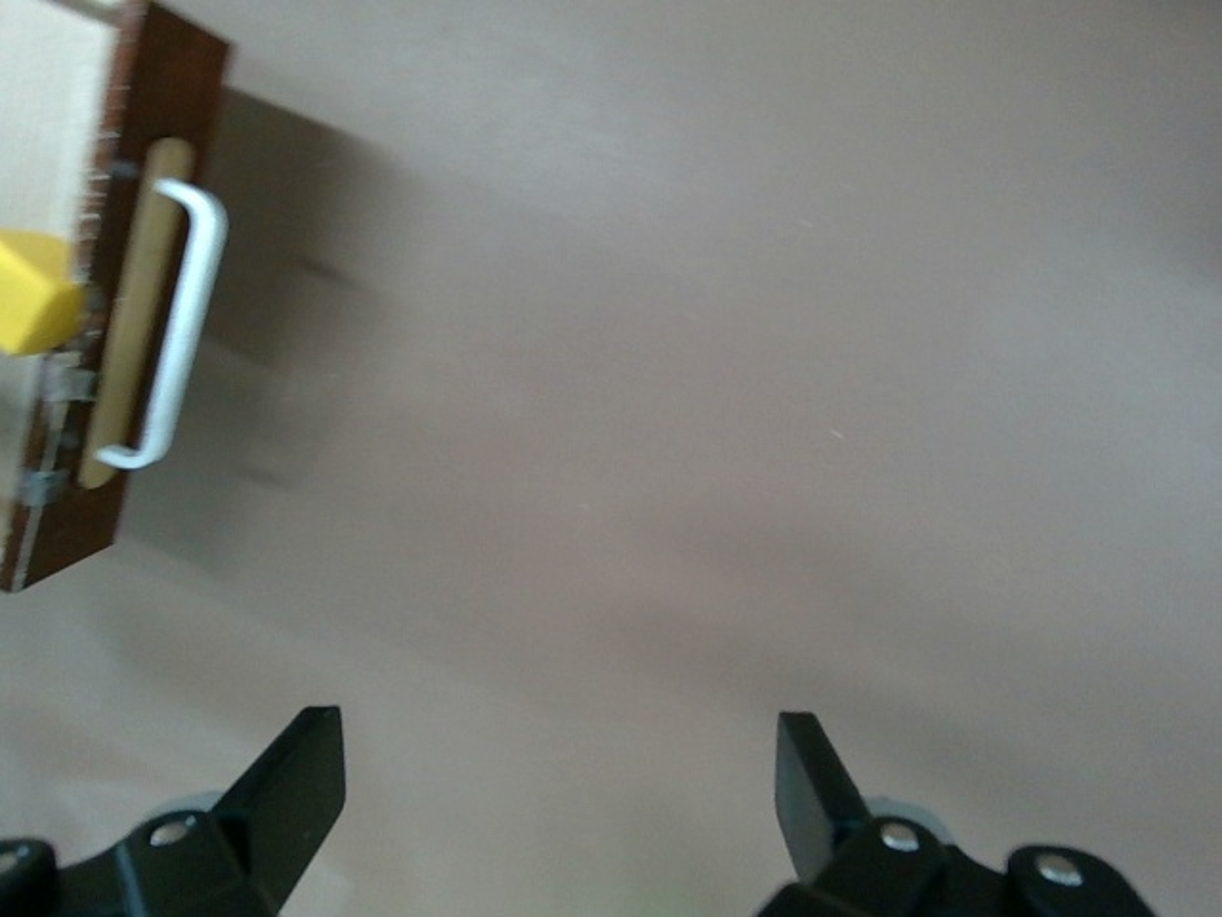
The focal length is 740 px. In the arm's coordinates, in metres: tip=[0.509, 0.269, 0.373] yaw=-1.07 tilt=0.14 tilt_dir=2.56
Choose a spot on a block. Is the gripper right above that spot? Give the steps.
Block: pixel (35, 316)
Going straight down, the gripper lands at: (662, 447)
Error right in the picture ≈ -0.323 m
Error up in the picture ≈ 0.098 m
Picture right, in the arm's axes = (cos(yaw), sin(yaw)) = (cos(-1.07), sin(-1.07)) = (0.480, -0.877)
Picture up, in the arm's axes = (-sin(yaw), cos(yaw)) = (0.877, 0.480)
Move = error right × picture right + error up × picture up = -0.323 × (0.480, -0.877) + 0.098 × (0.877, 0.480) = (-0.069, 0.330) m
New position = tip + move = (0.509, 0.269) + (-0.069, 0.330) = (0.440, 0.599) m
Length of the move = √((-0.069)² + 0.330²) = 0.337 m
Lined up (within 0.02 m)? 0.337 ≥ 0.02, so no
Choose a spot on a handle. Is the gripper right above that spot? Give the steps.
Handle: pixel (184, 329)
Going straight down, the gripper lands at: (662, 447)
Error right in the picture ≈ -0.256 m
Error up in the picture ≈ 0.090 m
Picture right, in the arm's axes = (cos(yaw), sin(yaw)) = (cos(-1.07), sin(-1.07)) = (0.480, -0.877)
Picture up, in the arm's axes = (-sin(yaw), cos(yaw)) = (0.877, 0.480)
Move = error right × picture right + error up × picture up = -0.256 × (0.480, -0.877) + 0.090 × (0.877, 0.480) = (-0.044, 0.268) m
New position = tip + move = (0.509, 0.269) + (-0.044, 0.268) = (0.465, 0.537) m
Length of the move = √((-0.044)² + 0.268²) = 0.272 m
Lined up (within 0.02 m)? 0.272 ≥ 0.02, so no
